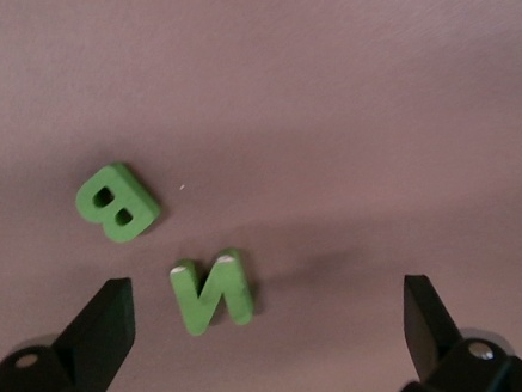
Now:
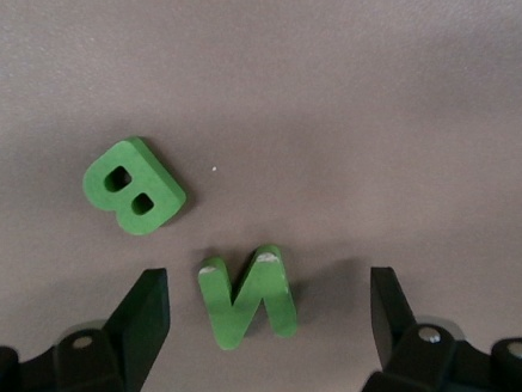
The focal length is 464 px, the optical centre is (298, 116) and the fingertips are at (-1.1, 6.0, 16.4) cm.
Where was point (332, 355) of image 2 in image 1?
[294, 339]
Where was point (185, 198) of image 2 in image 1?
[159, 212]
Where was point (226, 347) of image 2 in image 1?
[195, 333]
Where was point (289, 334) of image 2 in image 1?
[245, 322]
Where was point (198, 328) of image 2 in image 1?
[172, 317]
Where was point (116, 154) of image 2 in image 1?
[102, 177]
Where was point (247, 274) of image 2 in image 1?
[209, 273]
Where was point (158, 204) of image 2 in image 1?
[136, 217]
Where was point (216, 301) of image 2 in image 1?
[185, 295]
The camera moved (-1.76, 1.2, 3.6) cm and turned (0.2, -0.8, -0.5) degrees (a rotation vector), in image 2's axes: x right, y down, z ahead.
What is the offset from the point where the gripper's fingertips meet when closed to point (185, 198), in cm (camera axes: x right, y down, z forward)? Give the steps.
Same point in image 1: (159, 212)
Lens distortion: small
Corrected for the turn = (159, 212) rotated by (-0.2, 0.8, 0.5) degrees = (165, 212)
Parallax in x = 165 - 185 = -20 px
Pixels from centre = 165 - 298 = -133 px
Depth = (focal length × move right - pixels from centre × move ahead) / parallax = (464 × (-1.76) - (-133) × 3.6) / (-20) = (-816.64 - (-478.8)) / (-20) = -337.84 / (-20) = 16.9 cm
Right of the camera = (x - centre x) × depth / focal length = (185 - 298) × 16.9 / 464 = -4.1 cm
Down from the camera = (y - centre y) × depth / focal length = (198 - 116) × 16.9 / 464 = 3.0 cm
Offset = (right, down, depth) - fingertips = (-4.1, 3.0, 16.9) - (-1.1, 6.0, 16.4) = (-3.0, -3.0, 0.5) cm
Would the fingertips close on that exact spot? no
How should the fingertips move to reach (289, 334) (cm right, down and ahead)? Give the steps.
Same point in image 1: (245, 322)
Lens distortion: small
Corrected for the turn = (245, 322) rotated by (-0.2, 0.8, 0.5) degrees = (250, 323)
Parallax in x = 250 - 289 = -39 px
Pixels from centre = 250 - 298 = -48 px
Depth = (focal length × move right - pixels from centre × move ahead) / parallax = (464 × (-1.76) - (-48) × 3.6) / (-39) = (-816.64 - (-172.8)) / (-39) = -643.84 / (-39) = 16.5 cm
Right of the camera = (x - centre x) × depth / focal length = (289 - 298) × 16.5 / 464 = -0.3 cm
Down from the camera = (y - centre y) × depth / focal length = (334 - 116) × 16.5 / 464 = 7.8 cm
Offset = (right, down, depth) - fingertips = (-0.3, 7.8, 16.5) - (-1.1, 6.0, 16.4) = (0.8, 1.8, 0.1) cm
Would the fingertips close on that exact spot? no
